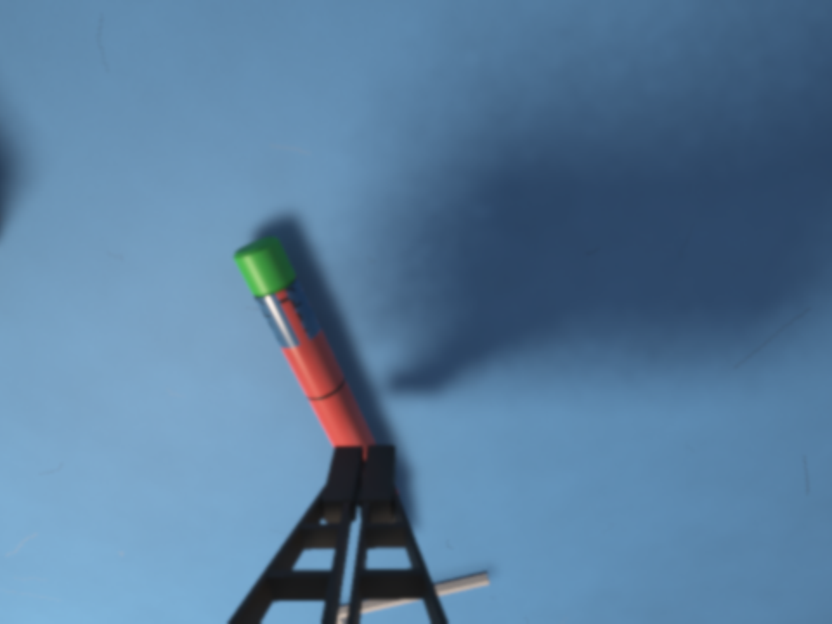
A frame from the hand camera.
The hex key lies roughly 4 inches from the fingertips.
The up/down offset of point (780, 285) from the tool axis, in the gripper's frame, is 2 inches up.
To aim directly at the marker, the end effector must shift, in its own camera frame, up.
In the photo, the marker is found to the left of the gripper.
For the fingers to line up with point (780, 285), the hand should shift 5 inches right.
